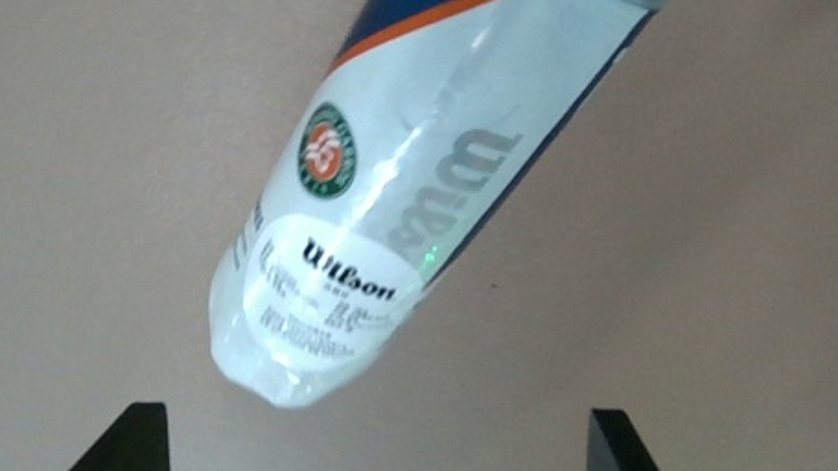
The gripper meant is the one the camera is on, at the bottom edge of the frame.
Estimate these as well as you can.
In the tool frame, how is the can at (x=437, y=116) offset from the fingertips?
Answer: The gripper should go 1.4 centimeters right, 7.6 centimeters up and 3.7 centimeters forward.
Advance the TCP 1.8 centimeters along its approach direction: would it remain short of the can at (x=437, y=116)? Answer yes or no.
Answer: yes
